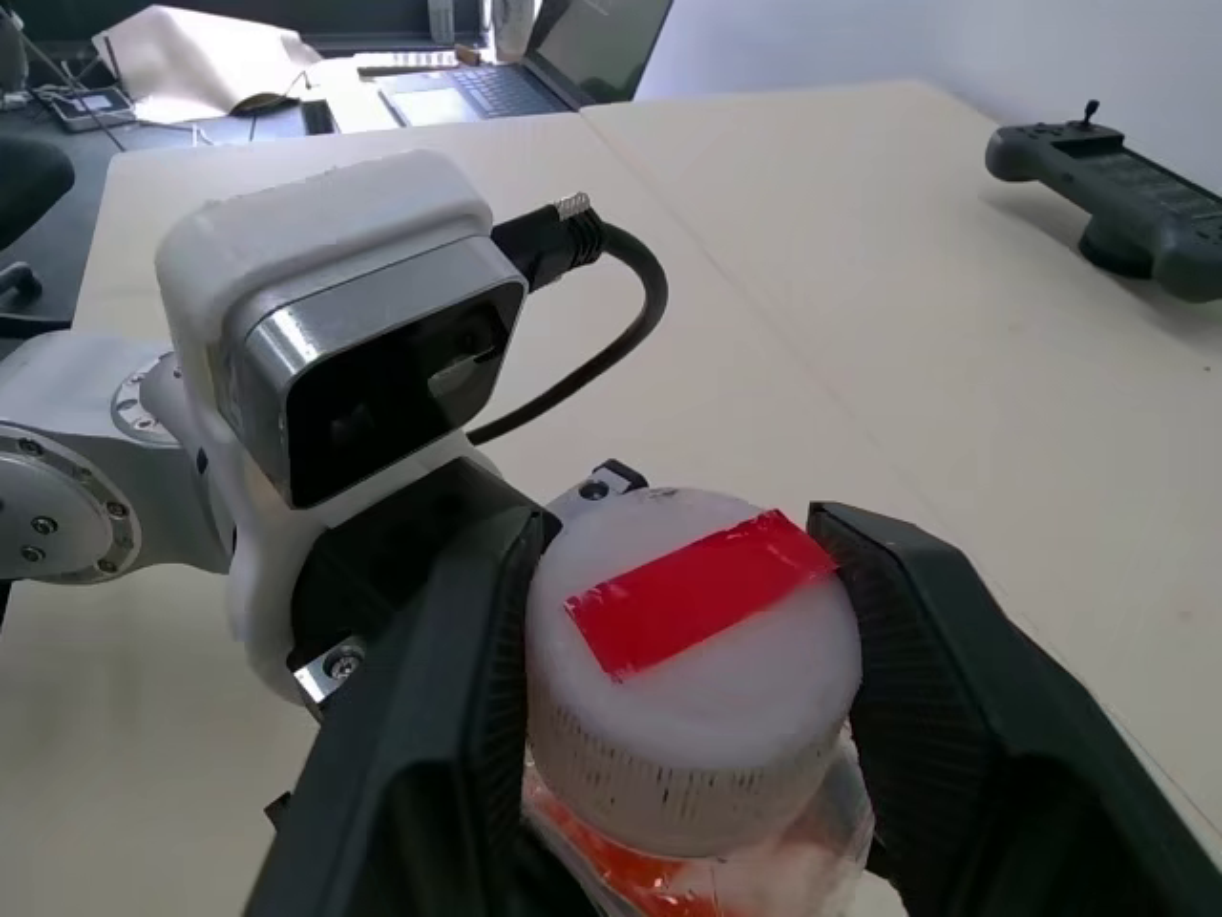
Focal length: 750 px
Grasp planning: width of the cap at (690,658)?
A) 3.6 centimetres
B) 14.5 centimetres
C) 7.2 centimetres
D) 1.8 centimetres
A)
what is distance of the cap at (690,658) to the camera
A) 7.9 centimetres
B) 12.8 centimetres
A)
